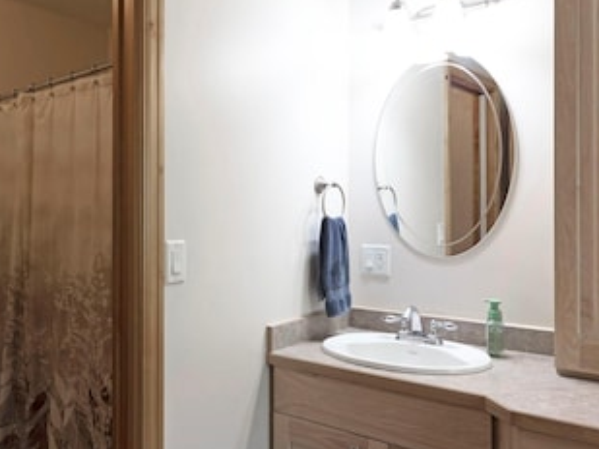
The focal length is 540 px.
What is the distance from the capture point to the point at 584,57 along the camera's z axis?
5.65 feet

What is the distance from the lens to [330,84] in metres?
2.29

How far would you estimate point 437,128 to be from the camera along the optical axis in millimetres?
2219

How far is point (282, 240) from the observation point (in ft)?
6.63

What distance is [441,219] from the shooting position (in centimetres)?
222

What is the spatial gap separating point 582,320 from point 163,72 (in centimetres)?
141

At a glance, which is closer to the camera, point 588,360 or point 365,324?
point 588,360

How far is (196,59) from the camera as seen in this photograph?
5.22 ft

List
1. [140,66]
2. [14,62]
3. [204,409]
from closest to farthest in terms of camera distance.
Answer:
[140,66], [204,409], [14,62]

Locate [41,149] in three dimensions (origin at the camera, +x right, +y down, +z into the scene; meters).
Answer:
(-1.10, -0.32, 2.14)

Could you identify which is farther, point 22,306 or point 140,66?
point 22,306

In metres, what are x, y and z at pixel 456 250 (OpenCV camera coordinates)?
(0.57, 0.09, 2.19)

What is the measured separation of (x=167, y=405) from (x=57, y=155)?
3.80 feet

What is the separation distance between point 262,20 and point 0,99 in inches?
52.9

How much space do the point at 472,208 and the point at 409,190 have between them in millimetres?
236

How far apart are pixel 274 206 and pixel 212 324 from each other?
51 cm

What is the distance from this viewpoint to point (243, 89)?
179 cm

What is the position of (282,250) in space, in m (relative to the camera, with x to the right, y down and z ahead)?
(-0.08, 0.09, 2.02)

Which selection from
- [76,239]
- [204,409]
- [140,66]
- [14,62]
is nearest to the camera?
[140,66]

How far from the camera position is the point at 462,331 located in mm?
2167

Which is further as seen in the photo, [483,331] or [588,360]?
[483,331]

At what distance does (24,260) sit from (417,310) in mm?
1663

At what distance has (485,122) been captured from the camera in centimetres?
214
